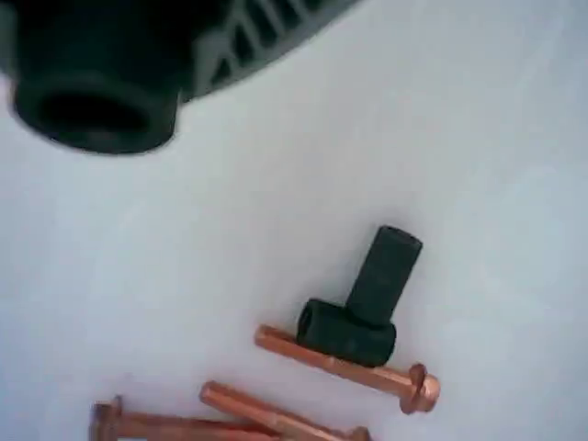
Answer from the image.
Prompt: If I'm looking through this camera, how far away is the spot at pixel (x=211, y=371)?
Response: Approximately 28.1 centimeters.

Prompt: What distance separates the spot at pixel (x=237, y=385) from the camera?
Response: I'd say 27.9 centimeters.

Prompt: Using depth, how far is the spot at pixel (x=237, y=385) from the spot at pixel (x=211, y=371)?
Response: Close to 2.0 centimeters.

